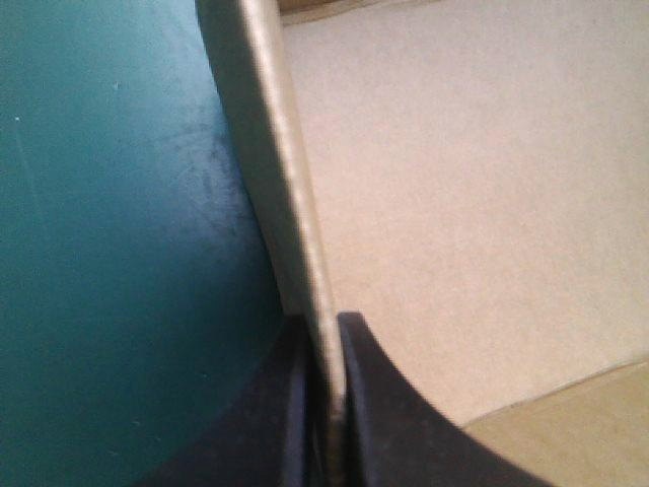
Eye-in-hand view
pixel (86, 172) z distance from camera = 191 mm.
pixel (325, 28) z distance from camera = 194 mm.
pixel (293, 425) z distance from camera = 73 mm.
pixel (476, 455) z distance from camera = 64 mm.
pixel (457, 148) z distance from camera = 207 mm.
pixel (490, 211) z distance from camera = 211 mm.
